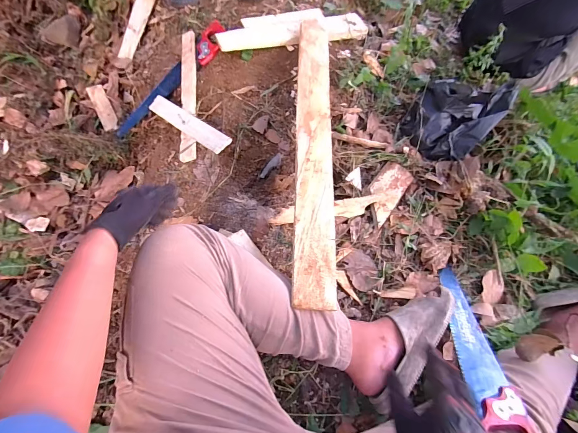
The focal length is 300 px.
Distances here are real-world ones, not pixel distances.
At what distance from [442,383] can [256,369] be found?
0.268 metres

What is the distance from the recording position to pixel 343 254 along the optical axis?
743mm

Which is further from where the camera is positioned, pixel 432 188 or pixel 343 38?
pixel 343 38

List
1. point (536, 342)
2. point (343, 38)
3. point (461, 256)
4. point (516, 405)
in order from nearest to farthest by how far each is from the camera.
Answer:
point (516, 405) < point (536, 342) < point (461, 256) < point (343, 38)

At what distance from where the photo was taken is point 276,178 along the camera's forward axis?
76.2 centimetres

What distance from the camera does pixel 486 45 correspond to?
989mm

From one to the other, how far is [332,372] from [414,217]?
447mm

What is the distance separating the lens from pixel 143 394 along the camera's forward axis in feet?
1.353

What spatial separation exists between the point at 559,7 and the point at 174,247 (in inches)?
56.93

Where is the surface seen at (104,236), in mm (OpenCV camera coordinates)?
(-267, 30, 433)

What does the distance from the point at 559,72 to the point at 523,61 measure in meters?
0.214

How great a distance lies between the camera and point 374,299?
2.244ft

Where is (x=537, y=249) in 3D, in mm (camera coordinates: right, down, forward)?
(678, 89, 815)

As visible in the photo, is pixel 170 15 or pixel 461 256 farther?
pixel 170 15

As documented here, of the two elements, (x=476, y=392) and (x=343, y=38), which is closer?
(x=476, y=392)

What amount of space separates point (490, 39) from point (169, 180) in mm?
1095

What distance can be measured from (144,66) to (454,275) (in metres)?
1.182

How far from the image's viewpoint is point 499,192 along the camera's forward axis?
851 mm

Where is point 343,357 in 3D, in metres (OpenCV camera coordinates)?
(0.103, 0.264, 0.561)

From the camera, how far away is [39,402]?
12.69 inches

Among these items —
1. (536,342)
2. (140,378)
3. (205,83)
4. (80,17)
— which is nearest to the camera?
(140,378)

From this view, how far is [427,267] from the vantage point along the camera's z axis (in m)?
0.752

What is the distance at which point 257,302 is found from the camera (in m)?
0.504
